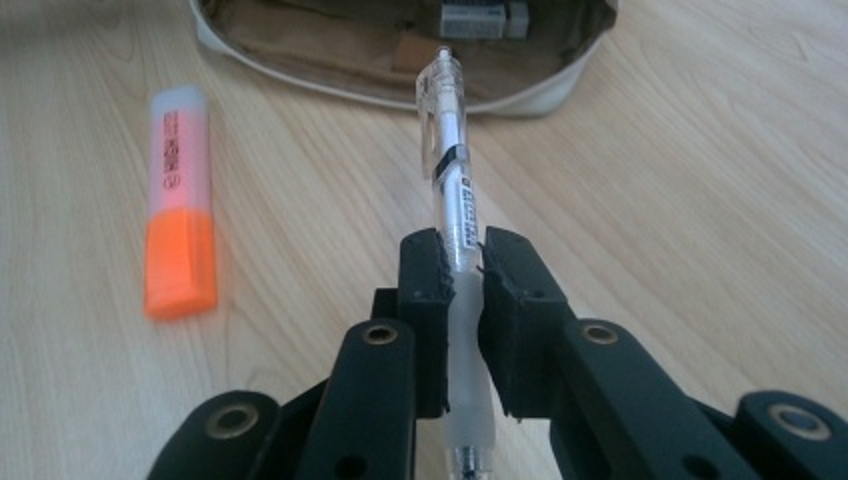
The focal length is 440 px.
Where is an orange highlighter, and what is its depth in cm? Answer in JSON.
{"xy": [181, 291], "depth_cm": 15.6}
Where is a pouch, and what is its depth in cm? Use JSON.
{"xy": [343, 47], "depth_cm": 22.4}
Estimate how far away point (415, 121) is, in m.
0.206
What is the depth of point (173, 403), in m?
0.148
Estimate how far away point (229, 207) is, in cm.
18.9
